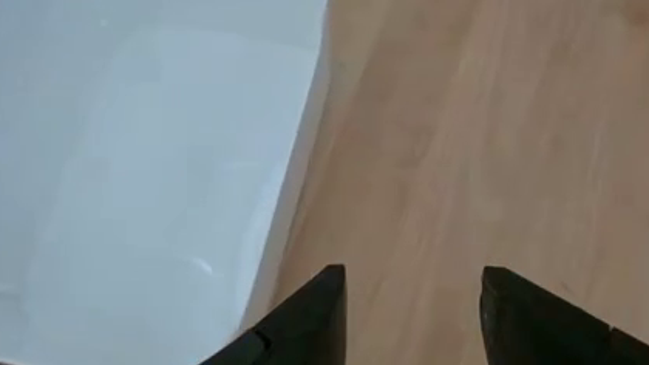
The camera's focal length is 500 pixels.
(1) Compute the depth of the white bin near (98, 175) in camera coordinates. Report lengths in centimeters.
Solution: 27.3
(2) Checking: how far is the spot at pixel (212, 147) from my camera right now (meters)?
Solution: 0.270
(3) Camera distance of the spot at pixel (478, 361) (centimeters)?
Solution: 22.5
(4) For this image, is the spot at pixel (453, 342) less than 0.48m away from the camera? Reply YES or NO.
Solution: YES.
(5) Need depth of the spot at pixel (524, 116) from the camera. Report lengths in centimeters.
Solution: 25.8
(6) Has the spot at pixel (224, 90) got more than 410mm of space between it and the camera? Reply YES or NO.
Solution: NO.
